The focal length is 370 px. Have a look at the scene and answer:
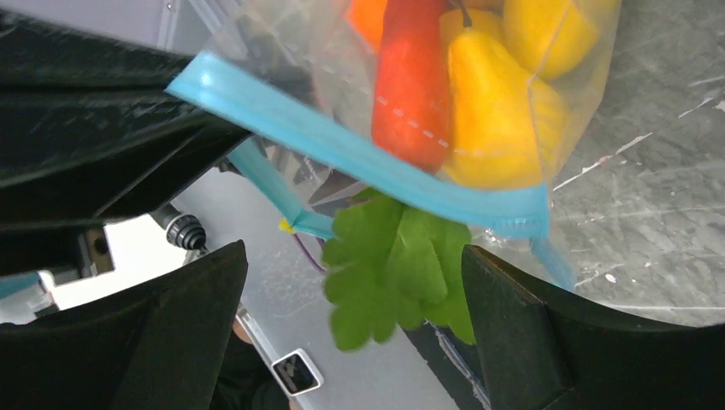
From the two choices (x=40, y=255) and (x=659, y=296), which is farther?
(x=659, y=296)

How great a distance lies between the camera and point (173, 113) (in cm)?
9.9

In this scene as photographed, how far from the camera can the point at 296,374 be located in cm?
70.4

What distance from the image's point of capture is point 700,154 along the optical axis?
0.236 metres

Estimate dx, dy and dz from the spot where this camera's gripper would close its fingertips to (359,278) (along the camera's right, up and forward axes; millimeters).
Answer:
(2, -13, 6)

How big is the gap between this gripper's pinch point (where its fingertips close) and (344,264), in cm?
1.0

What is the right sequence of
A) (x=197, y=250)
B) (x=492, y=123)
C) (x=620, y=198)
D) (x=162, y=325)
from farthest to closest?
1. (x=197, y=250)
2. (x=620, y=198)
3. (x=492, y=123)
4. (x=162, y=325)

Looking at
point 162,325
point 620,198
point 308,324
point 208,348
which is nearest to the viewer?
point 162,325

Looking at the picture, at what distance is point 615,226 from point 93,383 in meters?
0.322

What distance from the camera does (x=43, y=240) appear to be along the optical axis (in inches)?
4.74

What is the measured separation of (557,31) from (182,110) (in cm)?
19.4

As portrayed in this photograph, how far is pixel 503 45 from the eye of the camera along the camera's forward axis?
20.3cm

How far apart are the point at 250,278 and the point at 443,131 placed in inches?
23.53

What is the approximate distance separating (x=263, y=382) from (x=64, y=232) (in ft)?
3.530

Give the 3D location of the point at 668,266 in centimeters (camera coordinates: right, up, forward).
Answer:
(21.9, -4.6, 26.9)

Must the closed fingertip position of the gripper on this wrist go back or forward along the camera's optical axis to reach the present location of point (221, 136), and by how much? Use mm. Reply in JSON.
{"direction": "back", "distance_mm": 20}

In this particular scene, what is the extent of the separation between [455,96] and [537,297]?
136 mm

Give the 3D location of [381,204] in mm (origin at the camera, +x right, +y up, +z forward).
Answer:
(6, -1, 168)

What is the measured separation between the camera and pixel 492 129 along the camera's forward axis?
0.191m

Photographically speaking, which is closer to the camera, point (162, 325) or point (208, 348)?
point (162, 325)

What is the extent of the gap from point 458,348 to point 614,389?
39.4 centimetres

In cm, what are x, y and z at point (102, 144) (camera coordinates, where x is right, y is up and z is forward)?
(-6.4, 1.4, 8.8)

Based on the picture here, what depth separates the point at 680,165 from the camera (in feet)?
0.802

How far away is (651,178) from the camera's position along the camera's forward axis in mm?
257

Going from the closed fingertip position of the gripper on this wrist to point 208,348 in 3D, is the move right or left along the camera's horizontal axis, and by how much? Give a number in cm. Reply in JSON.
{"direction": "left", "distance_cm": 4.3}

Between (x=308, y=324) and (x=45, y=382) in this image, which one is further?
(x=308, y=324)

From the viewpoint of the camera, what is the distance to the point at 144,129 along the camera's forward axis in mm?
94
